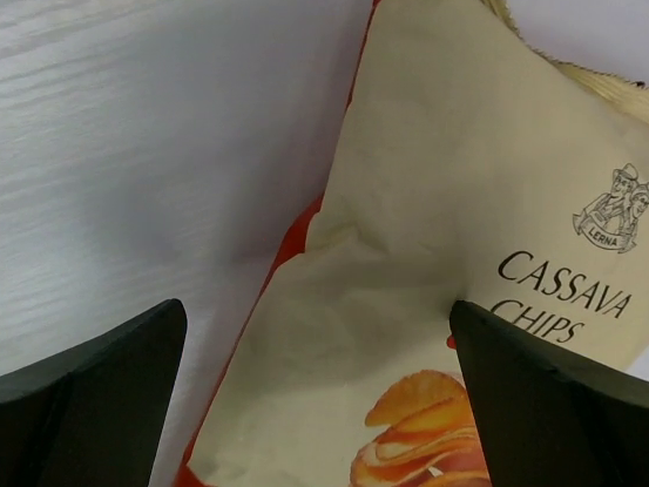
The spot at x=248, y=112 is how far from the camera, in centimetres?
~15.3 centimetres.
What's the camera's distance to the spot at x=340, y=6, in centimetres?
~15.1 centimetres.
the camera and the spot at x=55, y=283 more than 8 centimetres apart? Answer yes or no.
Yes.
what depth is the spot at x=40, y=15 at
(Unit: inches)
~5.1 inches.
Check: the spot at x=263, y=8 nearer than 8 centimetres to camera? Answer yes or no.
No.
